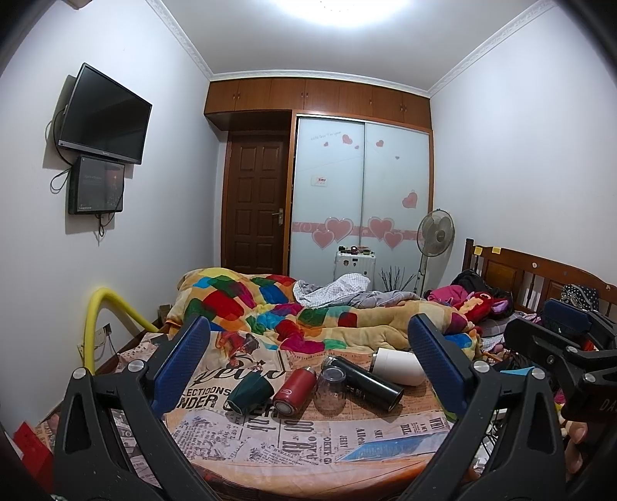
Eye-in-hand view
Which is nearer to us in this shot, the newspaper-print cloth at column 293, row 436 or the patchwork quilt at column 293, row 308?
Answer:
It looks like the newspaper-print cloth is nearer.
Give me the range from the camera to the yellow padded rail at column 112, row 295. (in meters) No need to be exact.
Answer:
Roughly 1.01 meters.
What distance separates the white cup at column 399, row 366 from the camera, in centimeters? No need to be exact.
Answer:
Roughly 47 centimeters from the viewpoint.
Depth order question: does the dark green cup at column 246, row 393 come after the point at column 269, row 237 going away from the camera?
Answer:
no
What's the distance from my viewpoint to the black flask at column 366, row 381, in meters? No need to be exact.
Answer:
Looks like 0.44 meters.
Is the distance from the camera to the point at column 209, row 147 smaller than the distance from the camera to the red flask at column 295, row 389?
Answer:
no
